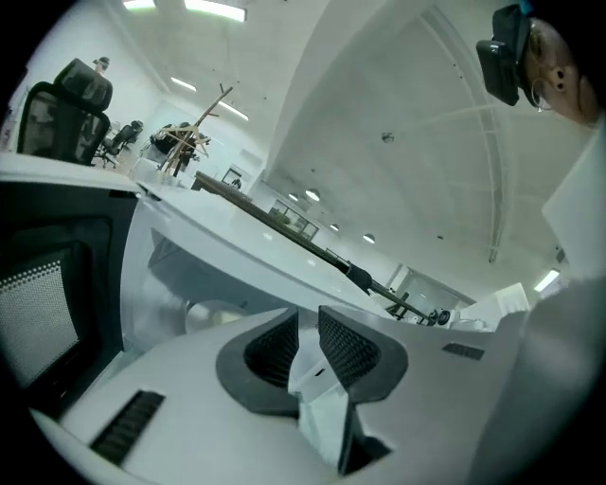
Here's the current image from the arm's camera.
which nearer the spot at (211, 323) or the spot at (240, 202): the spot at (211, 323)
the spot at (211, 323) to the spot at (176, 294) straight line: 0.094 metres
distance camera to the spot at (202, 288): 0.294 metres
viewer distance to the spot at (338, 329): 0.081 metres
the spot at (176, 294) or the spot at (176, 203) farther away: the spot at (176, 294)
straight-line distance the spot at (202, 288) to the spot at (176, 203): 0.270 metres
